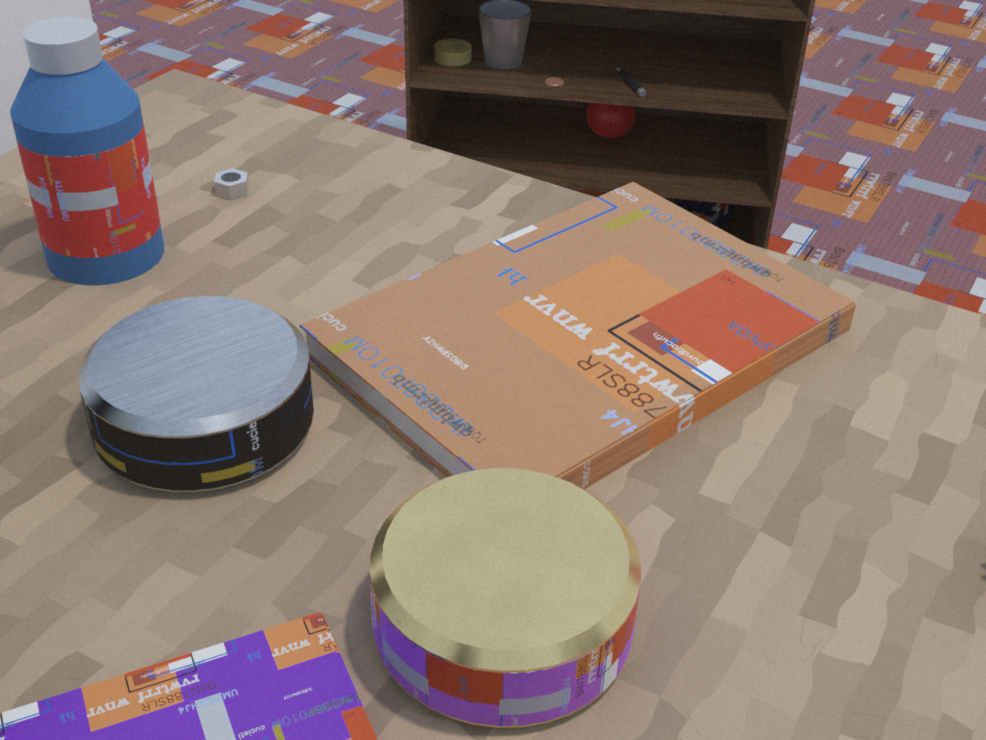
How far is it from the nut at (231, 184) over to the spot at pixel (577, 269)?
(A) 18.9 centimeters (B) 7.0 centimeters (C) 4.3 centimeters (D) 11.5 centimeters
A
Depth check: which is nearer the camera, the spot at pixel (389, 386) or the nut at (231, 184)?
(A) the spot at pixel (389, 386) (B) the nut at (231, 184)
A
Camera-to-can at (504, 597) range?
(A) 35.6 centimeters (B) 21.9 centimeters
A
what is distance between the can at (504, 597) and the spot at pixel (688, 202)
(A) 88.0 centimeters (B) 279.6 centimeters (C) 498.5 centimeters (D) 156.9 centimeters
D
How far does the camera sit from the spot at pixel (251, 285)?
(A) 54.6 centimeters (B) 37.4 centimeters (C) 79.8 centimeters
A
